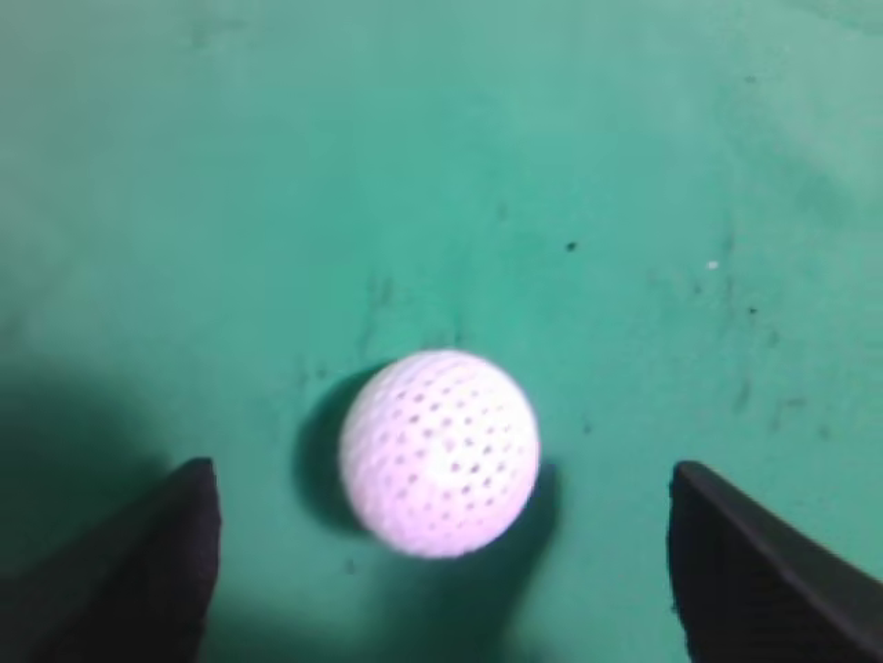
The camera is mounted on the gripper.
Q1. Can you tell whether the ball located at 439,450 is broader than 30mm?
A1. Yep

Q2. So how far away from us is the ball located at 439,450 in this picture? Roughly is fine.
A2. About 13cm

